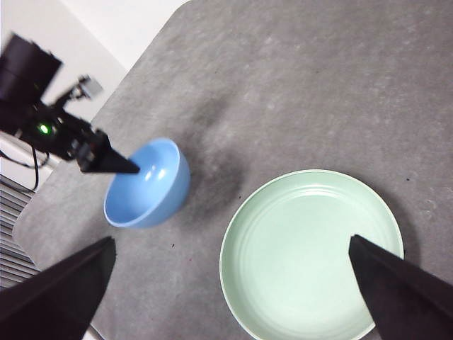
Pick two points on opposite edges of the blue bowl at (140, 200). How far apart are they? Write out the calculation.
True size: about 13.2 cm
Edges: (112, 225), (183, 154)
Size in the image = sqrt((183 - 112)^2 + (225 - 154)^2) = 100 px
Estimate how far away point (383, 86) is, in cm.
43.6
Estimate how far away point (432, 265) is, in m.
0.299
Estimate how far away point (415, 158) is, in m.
0.361
